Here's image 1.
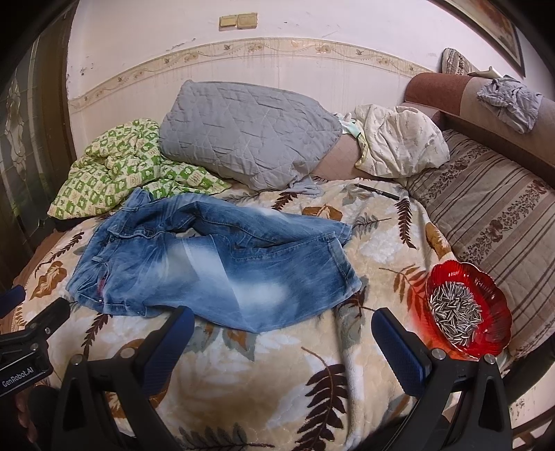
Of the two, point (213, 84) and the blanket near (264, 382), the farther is point (213, 84).
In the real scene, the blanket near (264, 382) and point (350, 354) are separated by 11 centimeters, point to point.
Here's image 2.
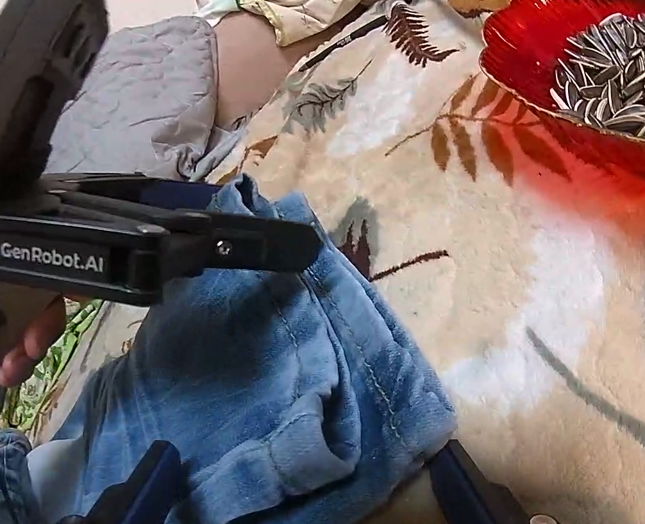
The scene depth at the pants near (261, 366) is 15 centimeters.
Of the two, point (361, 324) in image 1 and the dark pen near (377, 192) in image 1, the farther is the dark pen near (377, 192) in image 1.
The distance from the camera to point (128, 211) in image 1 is 43 centimeters.
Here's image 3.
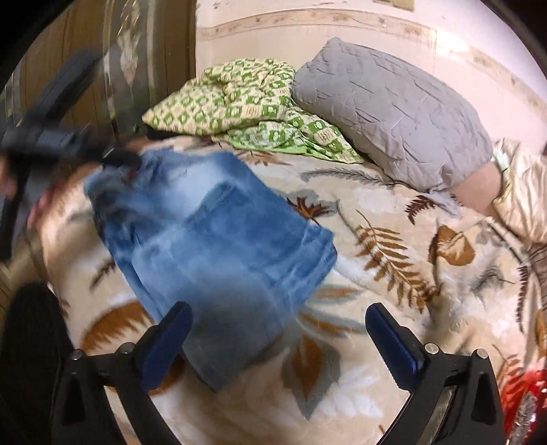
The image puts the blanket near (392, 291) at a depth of 22 centimeters.
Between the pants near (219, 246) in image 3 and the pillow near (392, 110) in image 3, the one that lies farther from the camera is the pillow.
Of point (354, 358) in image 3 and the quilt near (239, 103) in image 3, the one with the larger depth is the quilt near (239, 103) in image 3.
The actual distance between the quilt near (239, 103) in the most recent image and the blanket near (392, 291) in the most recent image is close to 54 centimeters.
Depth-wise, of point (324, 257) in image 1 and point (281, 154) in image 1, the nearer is point (324, 257) in image 1.
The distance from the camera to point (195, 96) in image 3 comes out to 51 centimeters.
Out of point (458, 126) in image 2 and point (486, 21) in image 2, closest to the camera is point (486, 21) in image 2.
